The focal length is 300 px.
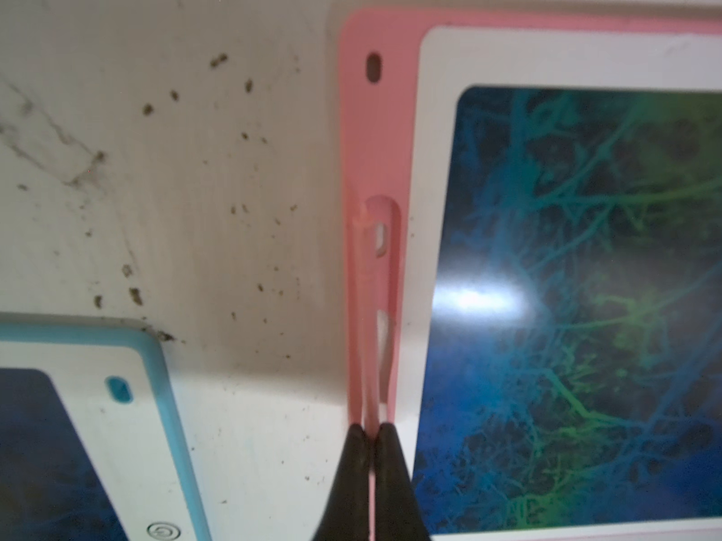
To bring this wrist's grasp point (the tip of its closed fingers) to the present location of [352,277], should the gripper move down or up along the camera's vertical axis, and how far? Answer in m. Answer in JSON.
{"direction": "up", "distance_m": 0.048}

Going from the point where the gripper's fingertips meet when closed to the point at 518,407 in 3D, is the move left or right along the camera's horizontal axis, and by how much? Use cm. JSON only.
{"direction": "right", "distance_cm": 5.1}

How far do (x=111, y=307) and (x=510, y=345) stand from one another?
117 millimetres

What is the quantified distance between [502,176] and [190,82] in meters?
0.071

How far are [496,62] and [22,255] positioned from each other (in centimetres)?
12.1

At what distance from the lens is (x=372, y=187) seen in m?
0.070

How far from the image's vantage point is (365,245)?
0.074m

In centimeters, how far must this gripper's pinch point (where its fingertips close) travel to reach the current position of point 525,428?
5.8

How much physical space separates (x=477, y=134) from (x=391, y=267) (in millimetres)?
35

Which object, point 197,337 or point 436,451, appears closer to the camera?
point 197,337

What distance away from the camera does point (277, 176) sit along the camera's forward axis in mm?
73

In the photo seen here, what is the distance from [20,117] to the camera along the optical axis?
6.7 cm

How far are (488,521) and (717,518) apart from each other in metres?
0.117

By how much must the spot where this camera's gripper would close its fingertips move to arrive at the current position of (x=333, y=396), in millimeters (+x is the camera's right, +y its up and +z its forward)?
(-13, 10, 9)

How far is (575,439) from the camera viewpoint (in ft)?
0.367

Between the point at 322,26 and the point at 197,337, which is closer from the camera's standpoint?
the point at 322,26

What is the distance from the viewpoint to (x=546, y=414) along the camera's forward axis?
10.5 cm

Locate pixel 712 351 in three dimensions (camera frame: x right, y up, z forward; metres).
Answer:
(0.116, -0.025, 0.095)

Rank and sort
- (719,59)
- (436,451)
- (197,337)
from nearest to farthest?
(719,59), (197,337), (436,451)

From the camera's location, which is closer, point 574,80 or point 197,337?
point 574,80

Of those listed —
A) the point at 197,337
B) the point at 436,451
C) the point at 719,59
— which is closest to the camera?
the point at 719,59

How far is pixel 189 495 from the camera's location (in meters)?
0.121

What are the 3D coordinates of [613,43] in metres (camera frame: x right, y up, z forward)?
(0.051, 0.043, 0.058)

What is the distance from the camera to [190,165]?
2.81 inches

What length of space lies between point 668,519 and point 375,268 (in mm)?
194

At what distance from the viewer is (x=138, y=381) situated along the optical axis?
3.67 inches

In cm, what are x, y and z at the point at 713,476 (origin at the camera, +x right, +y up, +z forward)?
(15.4, -8.4, 12.6)
